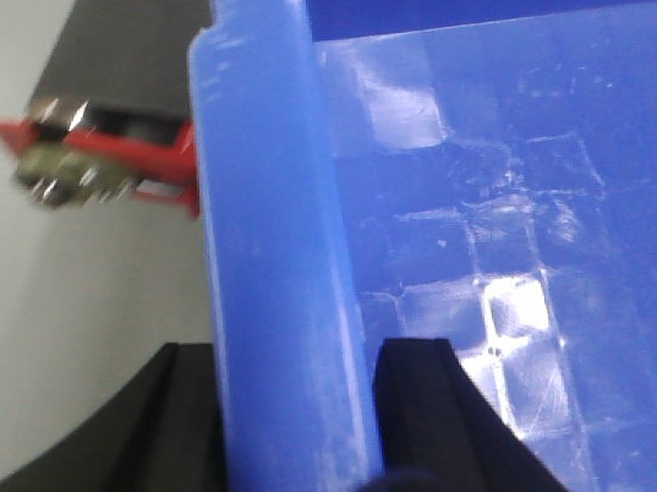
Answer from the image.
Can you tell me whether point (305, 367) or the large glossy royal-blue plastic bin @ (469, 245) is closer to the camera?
point (305, 367)

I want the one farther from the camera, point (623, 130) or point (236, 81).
point (623, 130)

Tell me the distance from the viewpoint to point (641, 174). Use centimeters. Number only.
28.1

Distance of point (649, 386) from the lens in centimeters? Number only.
27.1

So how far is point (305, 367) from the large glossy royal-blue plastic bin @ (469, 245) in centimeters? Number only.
18.5

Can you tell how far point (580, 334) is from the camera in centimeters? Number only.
25.2

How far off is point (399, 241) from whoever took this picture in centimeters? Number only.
26.9

